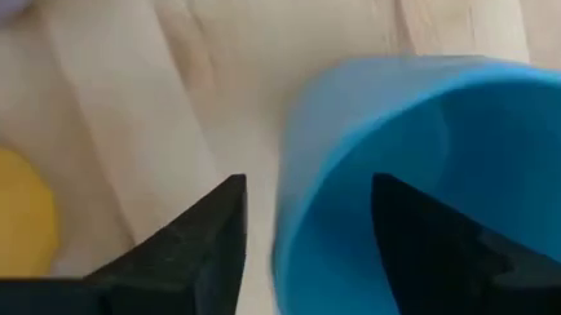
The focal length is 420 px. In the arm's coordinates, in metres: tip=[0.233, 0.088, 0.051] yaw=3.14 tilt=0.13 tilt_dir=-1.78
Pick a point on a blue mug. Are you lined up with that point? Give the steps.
Blue mug: at (485, 167)
Where the gripper would land: (298, 130)
Error right in the image: about 0.057 m
Error up in the image: about -0.003 m
Image right, in the arm's axes = (cos(yaw), sin(yaw)) = (cos(3.14), sin(3.14)) = (-1.000, 0.002)
Image up, in the arm's axes = (-sin(yaw), cos(yaw)) = (-0.002, -1.000)
Move = error right * image right + error up * image up = 0.057 * (-1.000, 0.002) + (-0.003) * (-0.002, -1.000) = (-0.057, 0.003) m
Goal = tip + move = (0.233, 0.088) + (-0.057, 0.003) = (0.176, 0.091) m
Length of the move = sqrt((-0.057)^2 + 0.003^2) = 0.057 m
Lined up (within 0.02 m)? 0.057 >= 0.02, so no
